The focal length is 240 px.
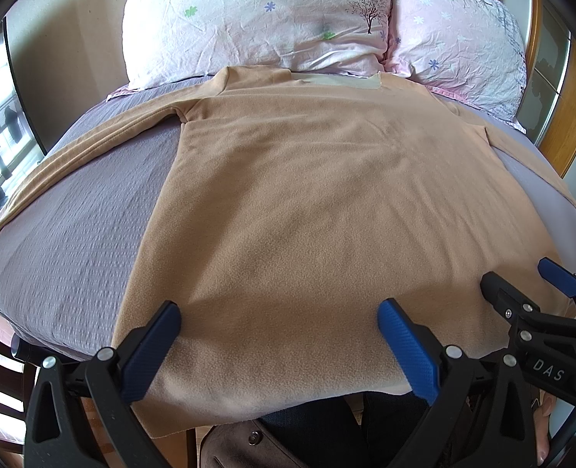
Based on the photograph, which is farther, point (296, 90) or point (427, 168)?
point (296, 90)

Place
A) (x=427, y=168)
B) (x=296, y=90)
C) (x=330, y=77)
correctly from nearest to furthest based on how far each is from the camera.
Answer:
(x=427, y=168)
(x=296, y=90)
(x=330, y=77)

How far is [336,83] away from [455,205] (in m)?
0.282

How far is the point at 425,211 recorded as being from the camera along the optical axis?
150 mm

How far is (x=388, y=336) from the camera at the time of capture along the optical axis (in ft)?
0.301

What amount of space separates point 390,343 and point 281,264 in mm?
66

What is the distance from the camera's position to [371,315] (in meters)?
0.104

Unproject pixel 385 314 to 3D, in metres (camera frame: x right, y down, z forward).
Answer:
(0.045, 0.036, 0.097)

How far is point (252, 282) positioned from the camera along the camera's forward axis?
0.111 m

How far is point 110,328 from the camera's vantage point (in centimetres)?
10.0

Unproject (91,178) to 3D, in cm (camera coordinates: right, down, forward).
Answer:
(-20.6, -6.1, 18.0)

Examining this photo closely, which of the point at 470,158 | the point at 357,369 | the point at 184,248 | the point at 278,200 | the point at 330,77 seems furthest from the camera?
the point at 330,77

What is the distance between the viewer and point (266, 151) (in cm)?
17.6

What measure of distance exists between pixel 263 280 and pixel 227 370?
0.150ft

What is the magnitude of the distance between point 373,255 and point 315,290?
3.9 centimetres

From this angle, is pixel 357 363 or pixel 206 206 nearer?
pixel 357 363

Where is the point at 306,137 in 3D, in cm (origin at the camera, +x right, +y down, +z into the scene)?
(1.6, -8.4, 19.3)

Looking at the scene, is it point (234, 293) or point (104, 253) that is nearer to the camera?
point (234, 293)

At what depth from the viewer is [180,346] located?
0.089 meters

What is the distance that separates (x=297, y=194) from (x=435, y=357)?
0.387 feet

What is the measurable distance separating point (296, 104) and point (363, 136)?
8.6 centimetres

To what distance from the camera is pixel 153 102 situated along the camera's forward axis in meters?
0.281

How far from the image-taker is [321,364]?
0.090m
